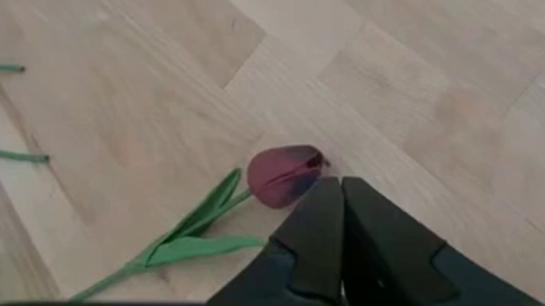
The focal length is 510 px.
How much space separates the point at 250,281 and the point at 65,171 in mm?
371

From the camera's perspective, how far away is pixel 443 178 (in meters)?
0.272

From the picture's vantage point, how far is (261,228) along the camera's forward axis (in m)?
0.315

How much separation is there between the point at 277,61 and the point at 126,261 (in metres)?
0.170

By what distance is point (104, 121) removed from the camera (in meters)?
0.391

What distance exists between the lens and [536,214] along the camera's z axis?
0.249 meters

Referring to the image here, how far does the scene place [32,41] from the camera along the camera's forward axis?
0.450 m

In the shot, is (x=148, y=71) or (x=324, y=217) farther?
(x=148, y=71)

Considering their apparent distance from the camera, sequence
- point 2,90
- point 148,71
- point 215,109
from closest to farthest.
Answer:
1. point 215,109
2. point 148,71
3. point 2,90

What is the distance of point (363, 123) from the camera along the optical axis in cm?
29.8

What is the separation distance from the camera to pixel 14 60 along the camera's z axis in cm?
45.6

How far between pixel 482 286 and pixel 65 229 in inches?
14.75

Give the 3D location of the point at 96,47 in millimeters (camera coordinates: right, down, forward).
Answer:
(-142, -86, 411)

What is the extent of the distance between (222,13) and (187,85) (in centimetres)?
5.7

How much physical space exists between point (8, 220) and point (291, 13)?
28.0 centimetres

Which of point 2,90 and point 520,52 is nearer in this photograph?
point 520,52

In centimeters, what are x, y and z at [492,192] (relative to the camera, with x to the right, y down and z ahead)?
(11.4, 2.0, 26.0)

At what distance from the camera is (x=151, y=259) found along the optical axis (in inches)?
13.57

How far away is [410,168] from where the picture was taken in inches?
11.06

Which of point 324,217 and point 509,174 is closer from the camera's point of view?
point 324,217

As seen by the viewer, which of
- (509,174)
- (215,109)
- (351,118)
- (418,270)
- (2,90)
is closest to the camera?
(418,270)

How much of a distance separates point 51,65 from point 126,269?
7.56 inches

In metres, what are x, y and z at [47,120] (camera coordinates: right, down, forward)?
(-0.183, -0.028, 0.421)
